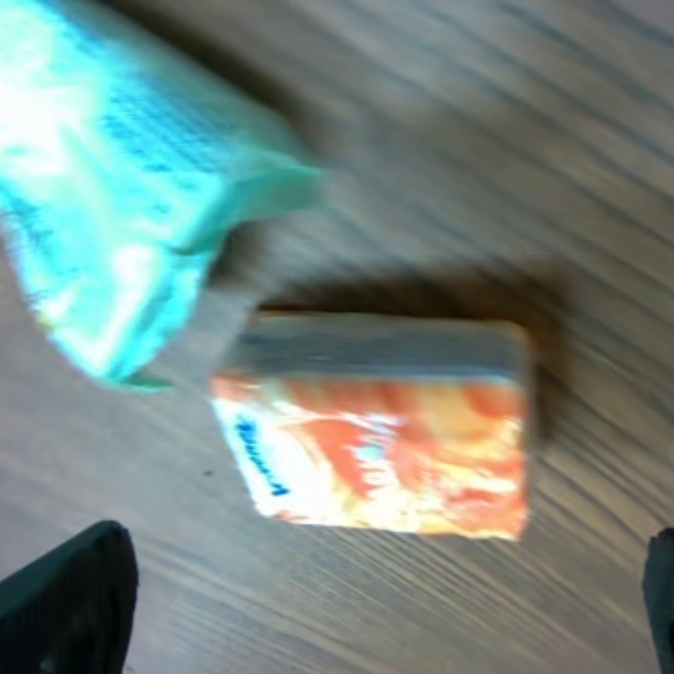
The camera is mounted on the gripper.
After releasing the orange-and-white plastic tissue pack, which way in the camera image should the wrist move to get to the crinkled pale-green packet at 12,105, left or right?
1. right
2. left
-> 2
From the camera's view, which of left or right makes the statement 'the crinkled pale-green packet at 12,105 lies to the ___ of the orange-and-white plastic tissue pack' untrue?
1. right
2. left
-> 1
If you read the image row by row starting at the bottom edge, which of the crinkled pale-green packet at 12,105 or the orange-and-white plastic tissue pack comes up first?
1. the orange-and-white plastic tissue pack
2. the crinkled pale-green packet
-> 1
